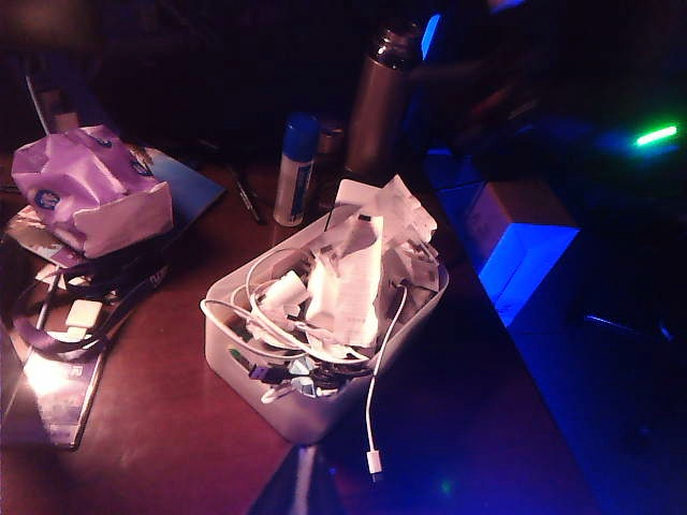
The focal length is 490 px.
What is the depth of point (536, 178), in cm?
78.9
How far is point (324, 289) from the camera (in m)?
0.48
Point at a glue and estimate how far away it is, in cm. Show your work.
Location: (292, 168)
Endpoints: (279, 167), (311, 173)
Apparent span = √((311 - 279)² + (173 - 167)²) = 33 px
Real span ≈ 3.8 cm
Distance = focal length · real span / apparent span = 490 · 3.8 / 33 = 56.4 cm
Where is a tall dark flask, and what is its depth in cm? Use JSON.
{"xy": [378, 102], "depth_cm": 64.1}
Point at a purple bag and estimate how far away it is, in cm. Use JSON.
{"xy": [90, 189], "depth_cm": 47.7}
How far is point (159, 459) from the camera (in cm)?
40.5
